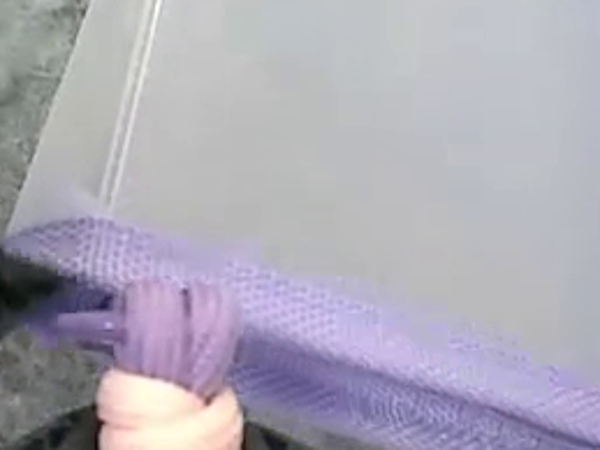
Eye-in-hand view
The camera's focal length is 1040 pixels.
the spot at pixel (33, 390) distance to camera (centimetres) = 23
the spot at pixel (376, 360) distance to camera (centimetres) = 15
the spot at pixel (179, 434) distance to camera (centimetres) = 11
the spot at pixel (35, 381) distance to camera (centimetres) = 23
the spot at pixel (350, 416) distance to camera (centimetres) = 16
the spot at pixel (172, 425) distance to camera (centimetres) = 11
